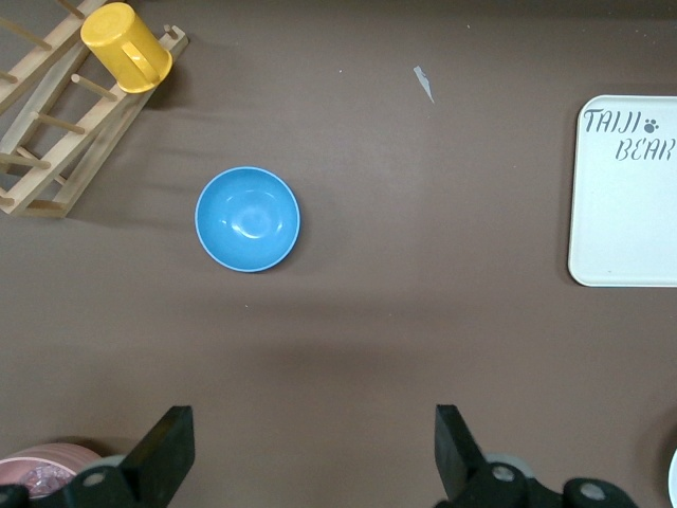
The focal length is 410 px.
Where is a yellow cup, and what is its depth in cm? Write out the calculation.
Location: (113, 32)
Edge pixels: (104, 65), (148, 29)
Size in the image = √((148 - 104)² + (65 - 29)²) = 57 px
Real size ≈ 6.6 cm
Depth = focal length · real size / size in the image = 410 · 6.6 / 57 = 47.5 cm
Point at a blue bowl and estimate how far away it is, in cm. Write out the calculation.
Location: (248, 217)
Edge pixels: (195, 219), (299, 219)
Size in the image = 299 - 195 = 104 px
Real size ≈ 13.6 cm
Depth = focal length · real size / size in the image = 410 · 13.6 / 104 = 53.6 cm
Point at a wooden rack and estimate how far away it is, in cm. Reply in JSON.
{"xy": [57, 55], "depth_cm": 51.3}
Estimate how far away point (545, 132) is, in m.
0.57
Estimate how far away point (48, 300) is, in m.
0.59
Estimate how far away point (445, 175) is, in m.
0.57
